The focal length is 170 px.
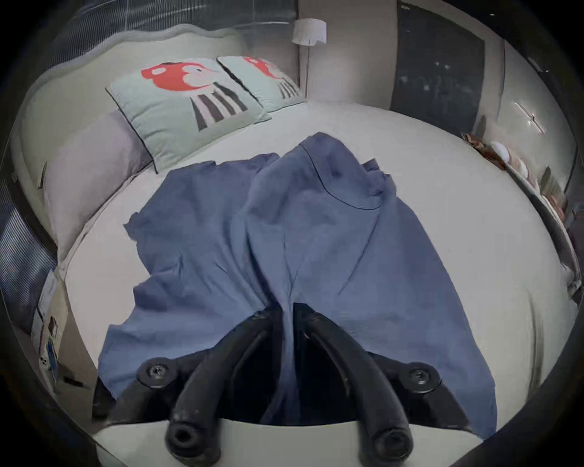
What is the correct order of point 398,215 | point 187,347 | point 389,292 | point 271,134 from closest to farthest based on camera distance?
1. point 187,347
2. point 389,292
3. point 398,215
4. point 271,134

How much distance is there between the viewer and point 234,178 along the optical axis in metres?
0.226

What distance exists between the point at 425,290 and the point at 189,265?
21.9 centimetres

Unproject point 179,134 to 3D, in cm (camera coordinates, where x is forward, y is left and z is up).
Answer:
(28.5, 24.8, 21.6)

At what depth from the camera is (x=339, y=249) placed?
153mm

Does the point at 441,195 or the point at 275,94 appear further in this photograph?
the point at 275,94

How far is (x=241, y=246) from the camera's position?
0.491 ft

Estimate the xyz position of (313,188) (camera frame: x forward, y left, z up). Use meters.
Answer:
(0.187, -0.023, 0.049)

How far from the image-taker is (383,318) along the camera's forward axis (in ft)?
0.370

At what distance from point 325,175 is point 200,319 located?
0.627 ft

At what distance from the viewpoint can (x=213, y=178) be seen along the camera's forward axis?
227mm

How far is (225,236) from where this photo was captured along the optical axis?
160 millimetres

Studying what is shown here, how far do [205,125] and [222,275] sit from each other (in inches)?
14.47

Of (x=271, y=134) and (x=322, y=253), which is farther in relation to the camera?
(x=271, y=134)

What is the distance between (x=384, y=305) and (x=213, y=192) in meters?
0.225

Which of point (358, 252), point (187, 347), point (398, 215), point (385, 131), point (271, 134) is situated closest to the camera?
point (187, 347)

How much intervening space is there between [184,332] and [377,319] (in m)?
0.149

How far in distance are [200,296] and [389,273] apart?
0.539ft

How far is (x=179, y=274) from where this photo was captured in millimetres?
133

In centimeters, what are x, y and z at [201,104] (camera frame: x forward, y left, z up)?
(30.4, 22.1, 31.1)

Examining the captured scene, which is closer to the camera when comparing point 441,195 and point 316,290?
point 316,290

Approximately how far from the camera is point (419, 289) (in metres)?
0.124

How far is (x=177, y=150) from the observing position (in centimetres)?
29.3
